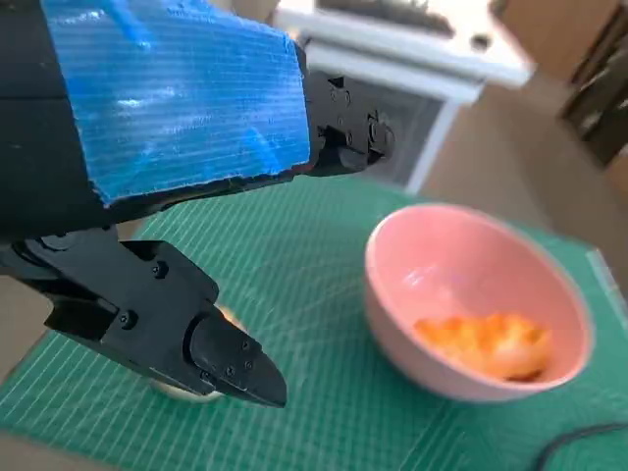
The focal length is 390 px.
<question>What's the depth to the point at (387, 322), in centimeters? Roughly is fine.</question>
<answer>29 cm</answer>
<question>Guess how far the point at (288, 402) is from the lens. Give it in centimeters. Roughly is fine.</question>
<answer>31 cm</answer>
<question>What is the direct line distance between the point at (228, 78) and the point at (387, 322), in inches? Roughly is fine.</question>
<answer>10 in</answer>
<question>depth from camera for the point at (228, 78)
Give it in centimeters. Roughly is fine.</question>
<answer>6 cm</answer>
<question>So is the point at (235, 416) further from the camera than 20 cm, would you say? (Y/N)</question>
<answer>Y</answer>
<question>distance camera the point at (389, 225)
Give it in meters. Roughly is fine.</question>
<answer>0.36 m</answer>
